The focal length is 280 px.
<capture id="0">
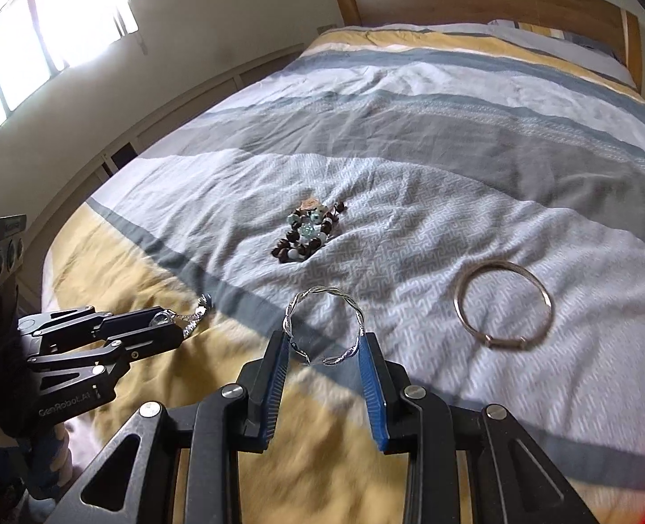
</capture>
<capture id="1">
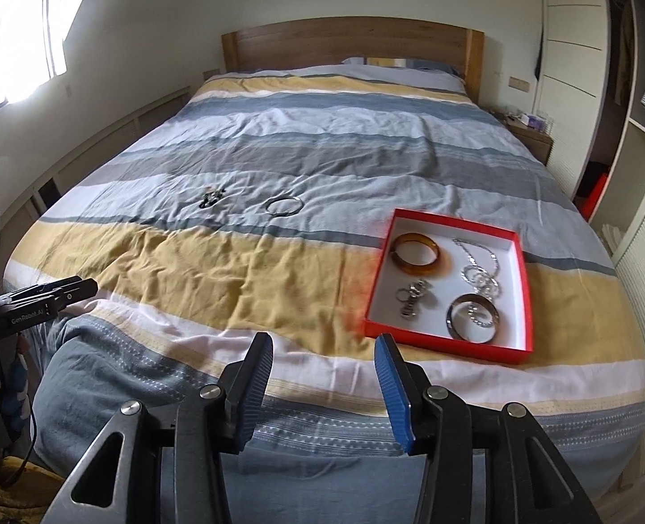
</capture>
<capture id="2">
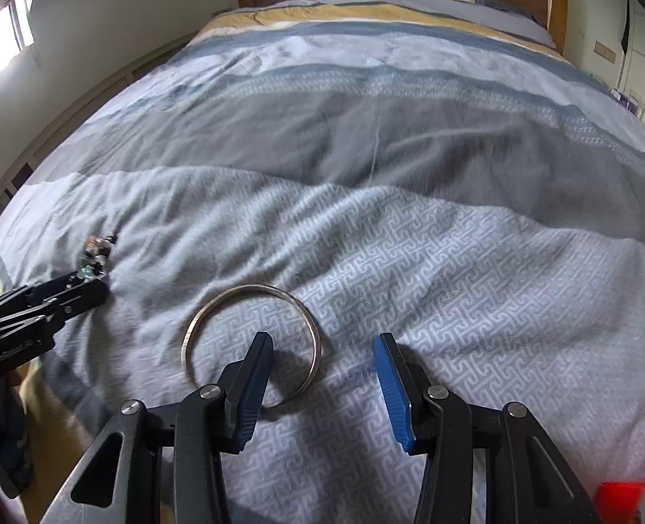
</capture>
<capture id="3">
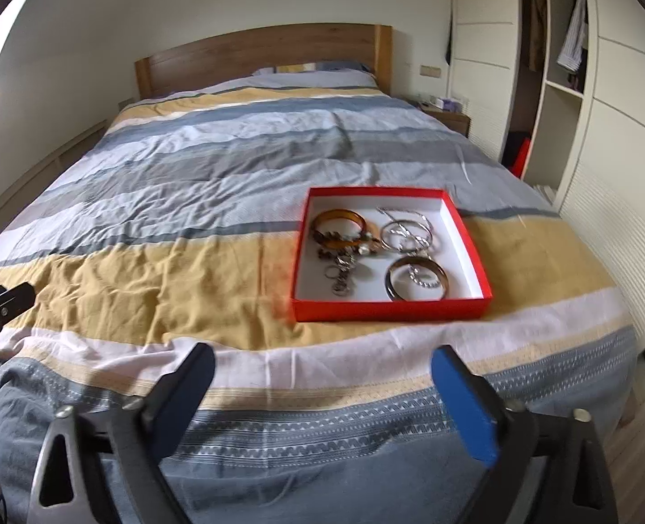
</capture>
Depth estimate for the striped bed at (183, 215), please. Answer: 42.8 cm
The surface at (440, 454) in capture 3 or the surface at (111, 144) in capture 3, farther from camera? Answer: the surface at (111, 144) in capture 3
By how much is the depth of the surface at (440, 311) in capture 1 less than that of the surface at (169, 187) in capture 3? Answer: 17.7 cm
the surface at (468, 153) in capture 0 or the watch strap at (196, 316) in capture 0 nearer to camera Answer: the watch strap at (196, 316) in capture 0
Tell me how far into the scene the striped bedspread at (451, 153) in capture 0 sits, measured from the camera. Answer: 25.4 cm
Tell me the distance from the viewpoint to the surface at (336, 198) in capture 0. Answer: 24.5 cm
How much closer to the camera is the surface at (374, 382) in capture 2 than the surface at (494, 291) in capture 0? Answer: 4.9 cm
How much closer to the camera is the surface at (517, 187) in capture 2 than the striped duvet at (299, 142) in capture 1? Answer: 56.7 cm
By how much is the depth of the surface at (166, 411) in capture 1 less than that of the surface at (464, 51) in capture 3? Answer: 123.8 cm
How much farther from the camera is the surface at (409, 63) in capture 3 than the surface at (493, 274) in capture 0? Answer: 141.6 cm
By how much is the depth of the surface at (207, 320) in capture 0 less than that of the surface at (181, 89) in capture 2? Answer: 19.9 cm
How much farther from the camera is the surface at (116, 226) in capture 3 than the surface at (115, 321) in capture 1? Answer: 10.0 cm
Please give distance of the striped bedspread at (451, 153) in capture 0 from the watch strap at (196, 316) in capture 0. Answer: 29.1 cm
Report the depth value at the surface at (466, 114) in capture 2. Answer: 20.0 cm
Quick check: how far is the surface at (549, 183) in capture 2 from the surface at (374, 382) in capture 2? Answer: 17.9 cm
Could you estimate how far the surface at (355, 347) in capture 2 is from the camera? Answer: 11.3 cm
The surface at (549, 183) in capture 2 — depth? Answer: 14.0 cm
